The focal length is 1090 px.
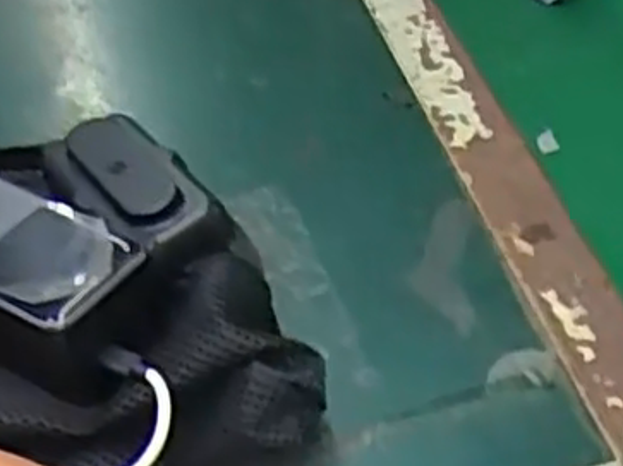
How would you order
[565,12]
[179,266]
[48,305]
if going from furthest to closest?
[565,12], [179,266], [48,305]

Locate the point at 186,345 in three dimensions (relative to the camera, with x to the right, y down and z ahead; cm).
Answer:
(-4.7, 4.2, 41.3)

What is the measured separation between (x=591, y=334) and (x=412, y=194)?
10.7cm

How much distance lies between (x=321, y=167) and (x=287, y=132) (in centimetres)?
3.2

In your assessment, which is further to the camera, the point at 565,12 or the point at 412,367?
the point at 565,12

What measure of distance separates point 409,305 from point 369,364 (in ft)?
0.110

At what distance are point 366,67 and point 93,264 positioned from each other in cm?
21.7

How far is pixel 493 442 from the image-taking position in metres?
0.430

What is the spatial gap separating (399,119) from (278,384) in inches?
7.58

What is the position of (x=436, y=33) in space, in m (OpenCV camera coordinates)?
(0.069, -0.111, 0.599)

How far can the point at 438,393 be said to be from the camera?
448 mm

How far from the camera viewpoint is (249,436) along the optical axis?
1.336 feet

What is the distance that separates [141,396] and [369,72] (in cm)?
23.4

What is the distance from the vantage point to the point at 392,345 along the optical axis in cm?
46.2

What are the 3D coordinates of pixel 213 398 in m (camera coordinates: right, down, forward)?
(-0.036, 0.062, 0.408)

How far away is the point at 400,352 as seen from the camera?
45.9 cm

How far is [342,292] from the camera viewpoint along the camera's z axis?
482mm

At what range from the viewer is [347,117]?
1.805 feet

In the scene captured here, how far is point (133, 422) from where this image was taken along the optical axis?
1.341 ft

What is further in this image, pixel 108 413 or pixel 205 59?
pixel 205 59

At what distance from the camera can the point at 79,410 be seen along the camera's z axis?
424 millimetres

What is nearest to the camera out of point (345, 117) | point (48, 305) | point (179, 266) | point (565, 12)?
point (48, 305)

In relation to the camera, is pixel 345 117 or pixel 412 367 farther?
pixel 345 117
